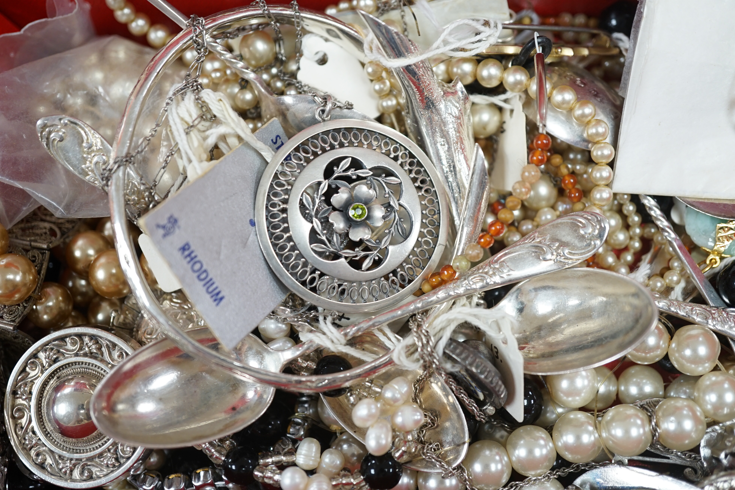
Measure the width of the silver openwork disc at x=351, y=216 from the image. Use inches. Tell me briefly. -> Somewhere near 1.5 in.
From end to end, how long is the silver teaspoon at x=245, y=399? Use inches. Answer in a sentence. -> I'd say 4.1 in.
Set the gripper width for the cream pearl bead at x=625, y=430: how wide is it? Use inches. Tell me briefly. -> Something like 0.4 in.
